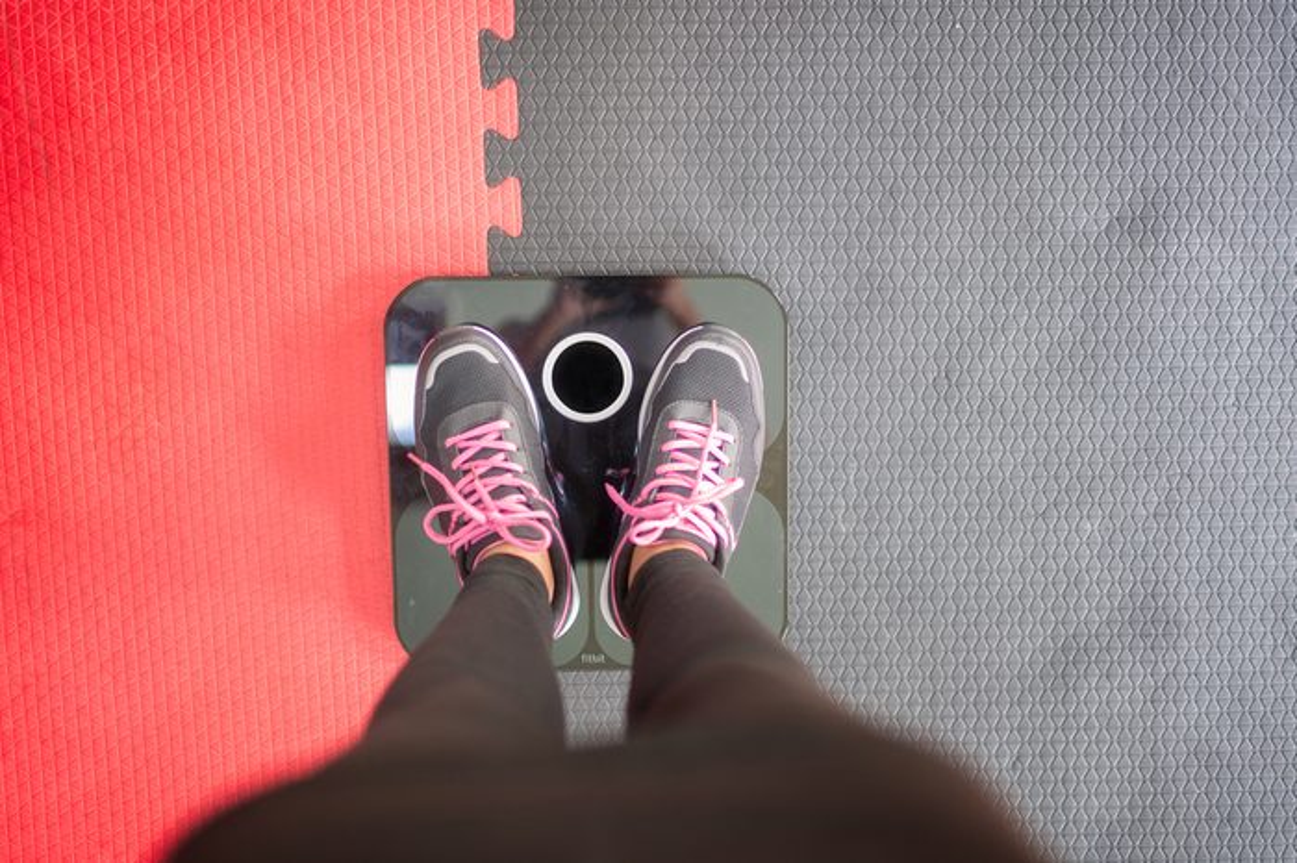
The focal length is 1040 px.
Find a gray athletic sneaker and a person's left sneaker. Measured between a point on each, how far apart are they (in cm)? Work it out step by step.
Gray athletic sneaker: pixel (693, 454), depth ≈ 79.3 cm
Person's left sneaker: pixel (488, 458), depth ≈ 78.3 cm
Offset in the image plane ≈ 15.5 cm
Depth offset = 79.3 - 78.3 = 1.0 cm
Distance = √(offset in the image plane² + depth offset²) = √(15.5² + 1.0²) = 15.5 cm
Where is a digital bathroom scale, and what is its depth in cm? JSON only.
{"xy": [584, 425], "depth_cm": 81.1}
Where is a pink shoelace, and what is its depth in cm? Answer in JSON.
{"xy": [686, 487], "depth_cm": 77.8}
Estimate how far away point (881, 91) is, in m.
0.782
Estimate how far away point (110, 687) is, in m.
0.813
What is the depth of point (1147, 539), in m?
0.809
